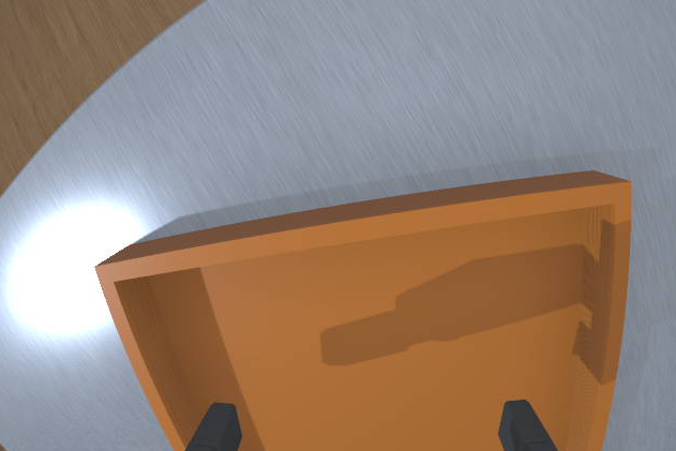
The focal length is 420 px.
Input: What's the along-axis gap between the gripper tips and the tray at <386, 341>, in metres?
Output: ~0.039 m.
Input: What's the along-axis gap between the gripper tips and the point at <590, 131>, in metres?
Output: ~0.042 m.
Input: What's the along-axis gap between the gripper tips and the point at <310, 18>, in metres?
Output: ~0.042 m.
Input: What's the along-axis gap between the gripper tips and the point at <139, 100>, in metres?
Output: ~0.042 m.
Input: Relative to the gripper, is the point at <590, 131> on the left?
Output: No.
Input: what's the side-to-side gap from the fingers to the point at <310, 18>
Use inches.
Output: Left: 0.9 in.
